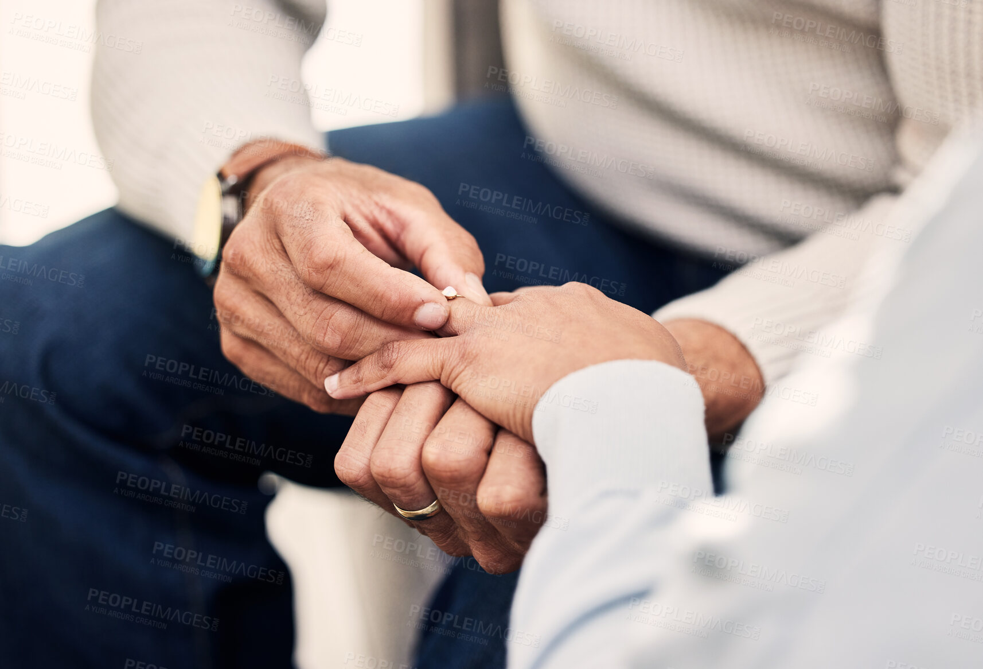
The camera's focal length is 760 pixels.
(1) I'd like the distance from the camera to the wristwatch at (233, 198). No need to be exact.
Solution: 14 in
(2) What is the distance between the camera and the point at (913, 318)? No need to be exact.
Solution: 6 in
(3) Can you tell how far the point at (187, 255) is from the camera? No need to be exact.
Solution: 15 in
(4) distance from camera to the point at (123, 483)? No need to be exact.
Solution: 14 in
(5) Compute the depth of the point at (281, 97) in camera coordinates. No need to be exact.
Solution: 15 in
